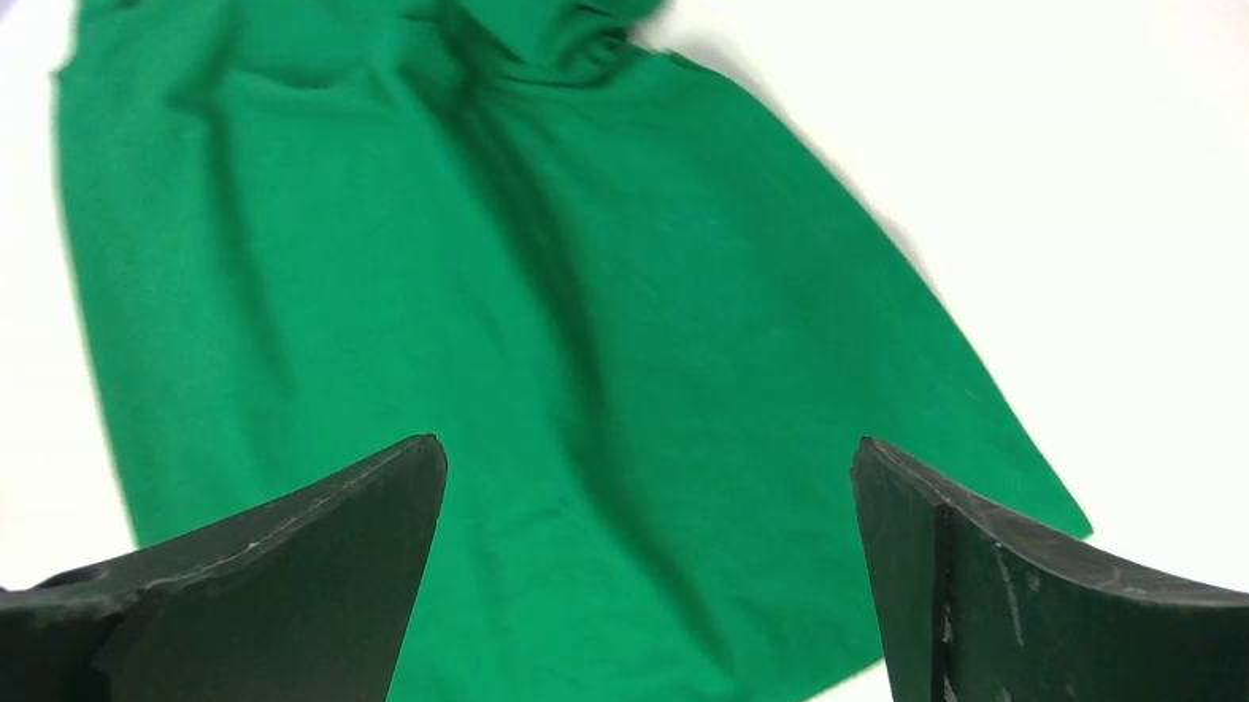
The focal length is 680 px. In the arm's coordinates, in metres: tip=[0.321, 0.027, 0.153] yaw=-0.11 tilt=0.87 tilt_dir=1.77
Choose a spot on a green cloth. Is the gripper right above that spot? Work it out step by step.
Green cloth: pixel (446, 221)
Where the gripper would land: (771, 397)
Gap right in the picture ≈ -0.157 m
Gap up in the picture ≈ 0.080 m
Picture right, in the arm's axes = (cos(yaw), sin(yaw)) = (cos(-0.11), sin(-0.11)) = (0.994, -0.110)
Picture up, in the arm's axes = (-sin(yaw), cos(yaw)) = (0.110, 0.994)
Move = gap right * picture right + gap up * picture up = -0.157 * (0.994, -0.110) + 0.080 * (0.110, 0.994) = (-0.147, 0.097) m
Goal = tip + move = (0.321, 0.027) + (-0.147, 0.097) = (0.174, 0.124) m
Length of the move = sqrt((-0.147)^2 + 0.097^2) = 0.176 m
Lined up (within 0.02 m)? 0.176 >= 0.02, so no
